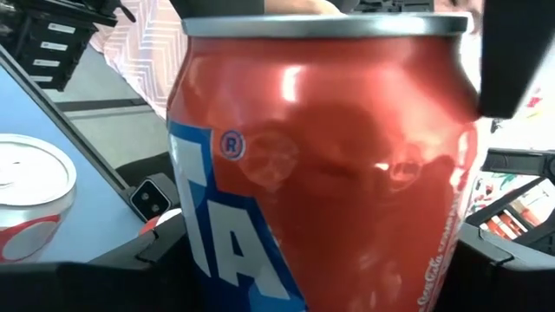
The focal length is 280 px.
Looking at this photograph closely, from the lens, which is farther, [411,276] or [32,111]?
[32,111]

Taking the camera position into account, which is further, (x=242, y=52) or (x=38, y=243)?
(x=38, y=243)

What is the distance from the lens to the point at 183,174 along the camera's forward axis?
0.063 meters

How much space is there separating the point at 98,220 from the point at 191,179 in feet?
1.030

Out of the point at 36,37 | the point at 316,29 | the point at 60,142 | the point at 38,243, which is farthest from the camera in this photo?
the point at 36,37

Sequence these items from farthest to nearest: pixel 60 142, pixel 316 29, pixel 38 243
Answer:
1. pixel 60 142
2. pixel 38 243
3. pixel 316 29

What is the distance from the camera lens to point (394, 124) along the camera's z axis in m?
0.051

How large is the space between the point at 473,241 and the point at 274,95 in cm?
5.9

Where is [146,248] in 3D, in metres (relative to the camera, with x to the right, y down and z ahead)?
(-0.031, 0.021, 0.064)

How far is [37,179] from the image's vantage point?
0.568 ft

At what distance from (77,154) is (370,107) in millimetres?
400

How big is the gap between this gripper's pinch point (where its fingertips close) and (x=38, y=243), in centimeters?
19.5

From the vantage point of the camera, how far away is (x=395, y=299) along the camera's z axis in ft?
0.198

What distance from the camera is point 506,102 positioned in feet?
0.174

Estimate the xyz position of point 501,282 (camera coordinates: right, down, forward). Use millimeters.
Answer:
(46, 26, 57)

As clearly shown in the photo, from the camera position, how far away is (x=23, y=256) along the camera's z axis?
0.619 feet

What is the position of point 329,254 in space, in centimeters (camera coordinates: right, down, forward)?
(1.0, 2.0, 5.7)

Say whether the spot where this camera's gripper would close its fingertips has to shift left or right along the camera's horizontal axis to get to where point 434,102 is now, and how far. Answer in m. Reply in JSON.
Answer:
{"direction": "right", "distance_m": 0.019}

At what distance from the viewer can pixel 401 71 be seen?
5.1cm

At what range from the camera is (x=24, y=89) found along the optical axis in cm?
35.5

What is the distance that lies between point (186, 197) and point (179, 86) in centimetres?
2.5

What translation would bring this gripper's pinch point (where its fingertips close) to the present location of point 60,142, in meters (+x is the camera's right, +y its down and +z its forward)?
(-0.280, -0.038, 0.230)

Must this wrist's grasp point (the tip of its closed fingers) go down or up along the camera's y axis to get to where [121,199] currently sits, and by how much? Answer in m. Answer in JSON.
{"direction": "down", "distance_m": 0.033}

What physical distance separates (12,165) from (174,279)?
0.173m

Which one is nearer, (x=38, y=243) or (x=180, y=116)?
(x=180, y=116)

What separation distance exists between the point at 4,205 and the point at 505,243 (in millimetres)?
226

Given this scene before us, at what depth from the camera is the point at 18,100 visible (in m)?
0.339
